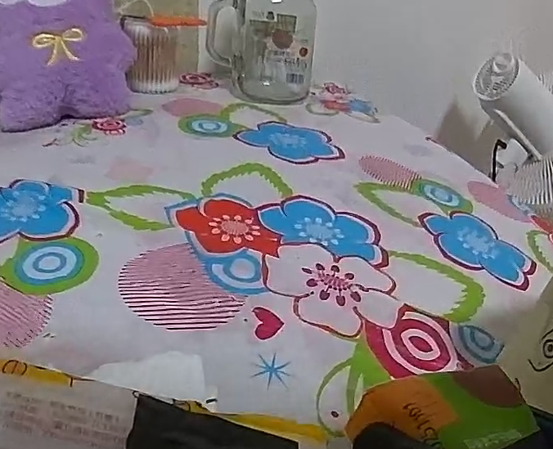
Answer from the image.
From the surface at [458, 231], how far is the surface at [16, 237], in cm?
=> Around 27.5 cm, point to point.
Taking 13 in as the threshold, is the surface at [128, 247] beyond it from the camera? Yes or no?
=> No
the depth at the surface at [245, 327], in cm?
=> Roughly 21.1 cm from the viewpoint.
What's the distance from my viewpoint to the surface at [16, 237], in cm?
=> It's about 24.8 cm away.
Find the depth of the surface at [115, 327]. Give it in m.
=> It's about 0.198 m away.
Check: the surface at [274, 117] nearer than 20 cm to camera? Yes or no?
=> No
